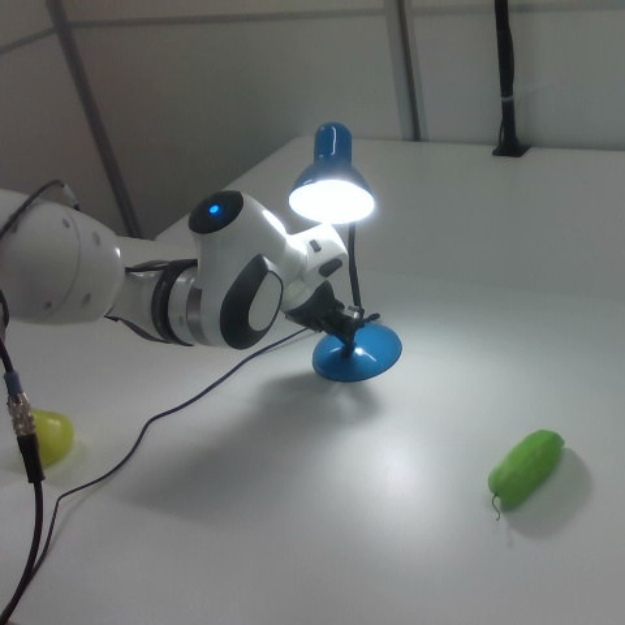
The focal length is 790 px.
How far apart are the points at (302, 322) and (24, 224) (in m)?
0.468
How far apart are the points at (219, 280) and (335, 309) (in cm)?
22.9
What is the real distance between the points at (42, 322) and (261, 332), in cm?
27.0
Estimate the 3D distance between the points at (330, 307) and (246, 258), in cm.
19.5
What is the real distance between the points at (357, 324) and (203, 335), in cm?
25.2
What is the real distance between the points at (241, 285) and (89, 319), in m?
0.206
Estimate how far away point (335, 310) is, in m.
1.082
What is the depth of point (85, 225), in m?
0.690
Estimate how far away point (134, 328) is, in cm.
94.1
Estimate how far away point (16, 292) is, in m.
0.640
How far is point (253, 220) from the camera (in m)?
0.902
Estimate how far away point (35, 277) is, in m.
0.647
